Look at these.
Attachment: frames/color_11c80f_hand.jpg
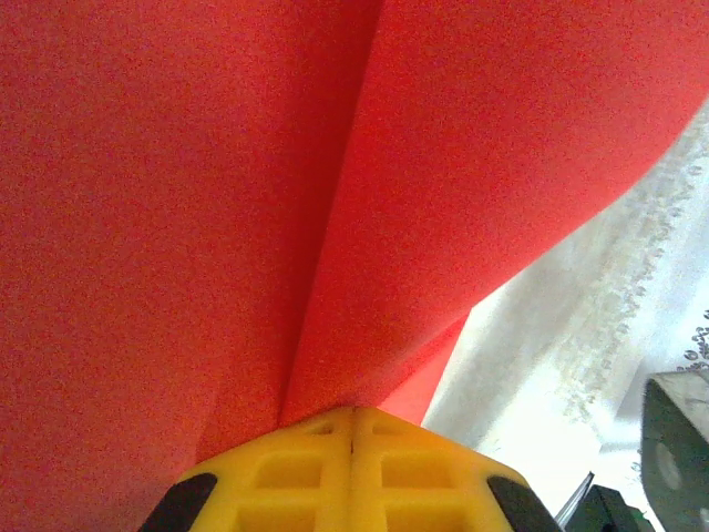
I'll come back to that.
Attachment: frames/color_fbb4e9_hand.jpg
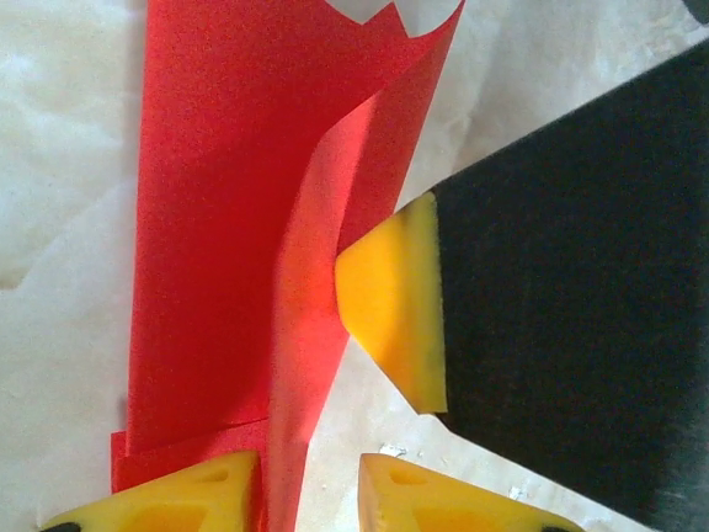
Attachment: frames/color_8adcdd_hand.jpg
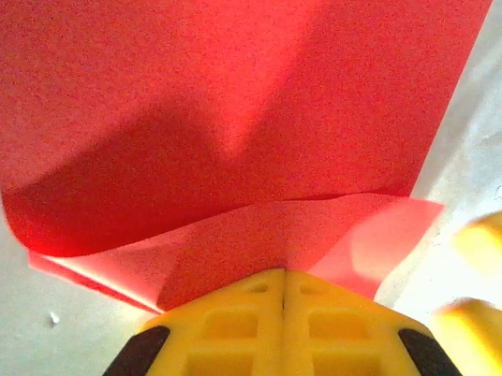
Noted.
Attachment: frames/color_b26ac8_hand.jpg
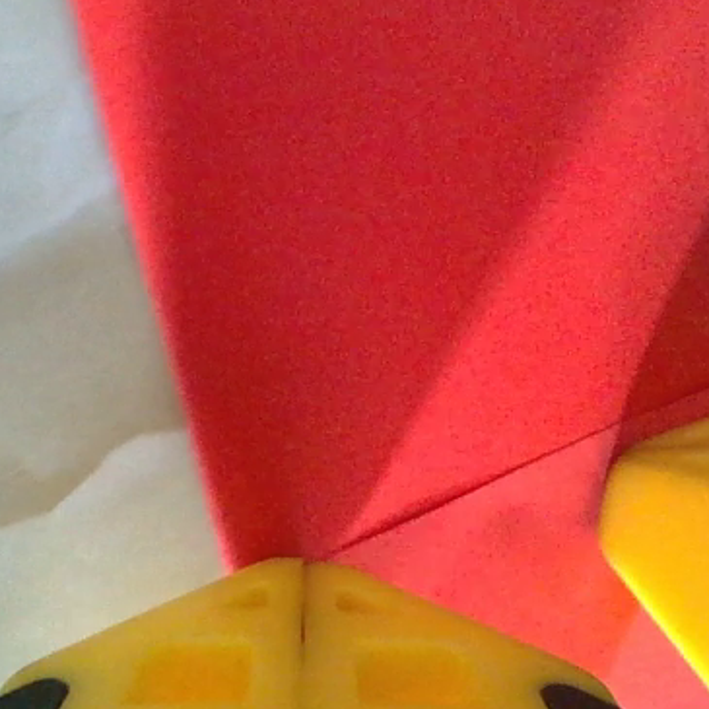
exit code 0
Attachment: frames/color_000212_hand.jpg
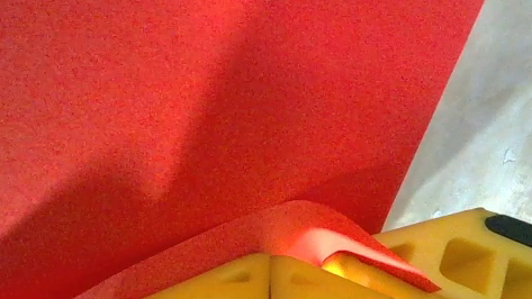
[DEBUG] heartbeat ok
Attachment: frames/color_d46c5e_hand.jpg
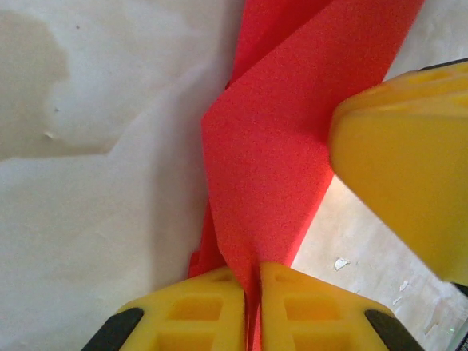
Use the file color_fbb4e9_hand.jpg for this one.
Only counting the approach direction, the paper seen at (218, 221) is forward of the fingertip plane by 3 cm.
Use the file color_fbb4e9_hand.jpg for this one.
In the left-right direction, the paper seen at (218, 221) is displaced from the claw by 2 cm left.
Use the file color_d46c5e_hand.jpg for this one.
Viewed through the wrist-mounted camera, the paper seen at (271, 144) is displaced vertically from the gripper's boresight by 4 cm up.
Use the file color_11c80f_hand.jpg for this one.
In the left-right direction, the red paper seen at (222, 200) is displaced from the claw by 2 cm left.
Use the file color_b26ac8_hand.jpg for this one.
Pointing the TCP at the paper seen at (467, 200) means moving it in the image up.
